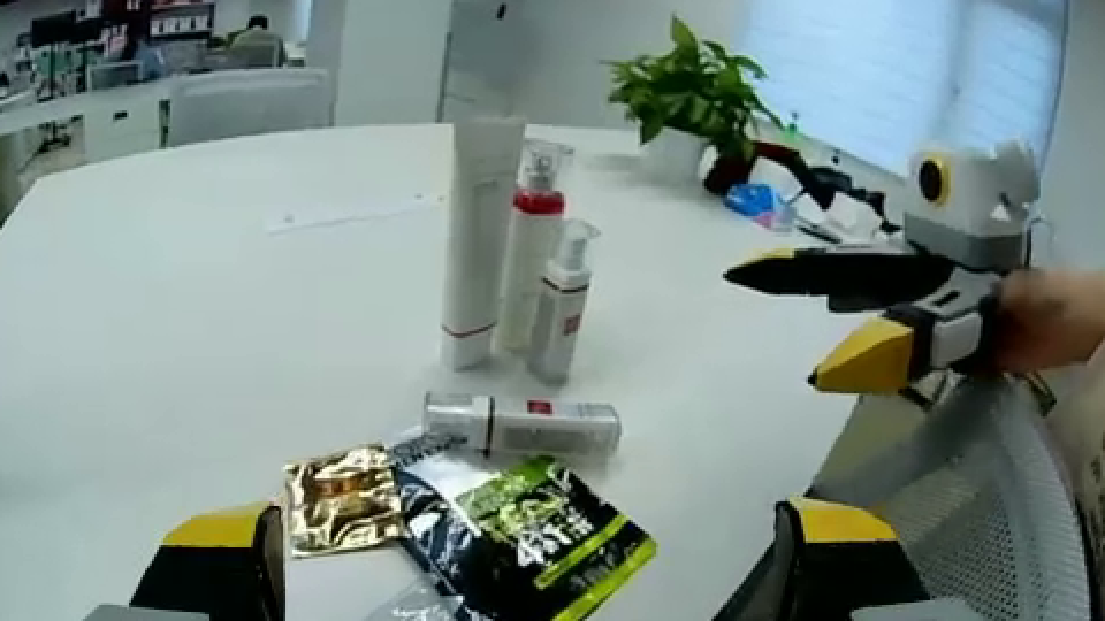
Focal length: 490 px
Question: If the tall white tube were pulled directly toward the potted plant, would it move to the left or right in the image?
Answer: Right

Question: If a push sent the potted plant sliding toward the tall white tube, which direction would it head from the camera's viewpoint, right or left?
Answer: Left

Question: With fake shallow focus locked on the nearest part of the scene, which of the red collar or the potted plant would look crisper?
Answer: The red collar

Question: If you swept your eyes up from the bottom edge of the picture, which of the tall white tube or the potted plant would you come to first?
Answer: The tall white tube

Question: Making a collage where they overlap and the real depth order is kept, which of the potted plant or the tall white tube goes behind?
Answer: The potted plant

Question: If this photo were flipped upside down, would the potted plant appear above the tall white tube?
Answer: No

